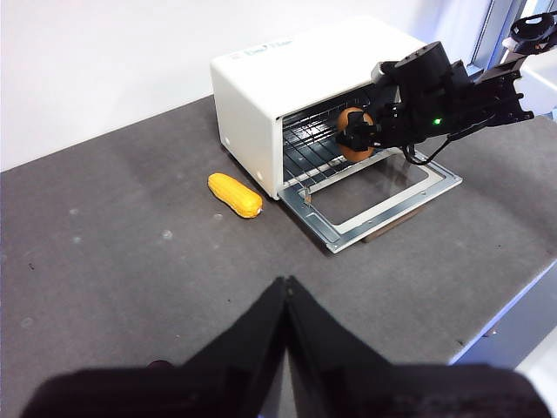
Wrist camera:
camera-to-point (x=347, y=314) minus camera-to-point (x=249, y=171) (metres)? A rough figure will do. -0.16
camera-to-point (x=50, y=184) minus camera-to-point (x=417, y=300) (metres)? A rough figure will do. 0.17
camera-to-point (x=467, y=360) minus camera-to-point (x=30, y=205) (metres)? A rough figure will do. -0.18
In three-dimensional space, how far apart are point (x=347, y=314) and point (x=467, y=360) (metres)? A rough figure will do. 0.17
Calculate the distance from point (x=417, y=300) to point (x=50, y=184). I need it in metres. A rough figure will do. 0.69
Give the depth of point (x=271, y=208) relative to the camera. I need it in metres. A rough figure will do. 0.71
